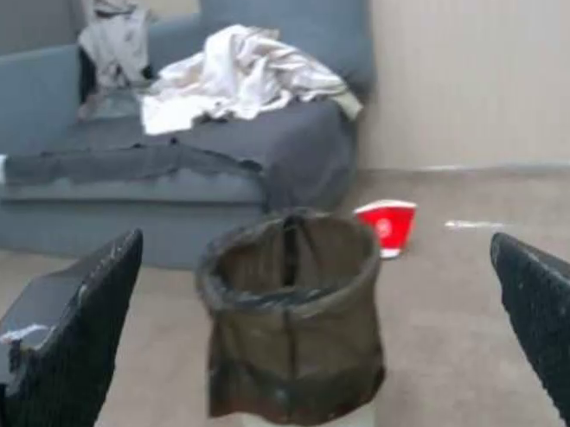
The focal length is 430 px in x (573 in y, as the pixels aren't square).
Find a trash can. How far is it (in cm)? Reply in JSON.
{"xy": [313, 386], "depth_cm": 50.6}
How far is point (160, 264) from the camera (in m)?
1.303
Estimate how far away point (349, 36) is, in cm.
144.8
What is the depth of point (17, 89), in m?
1.703
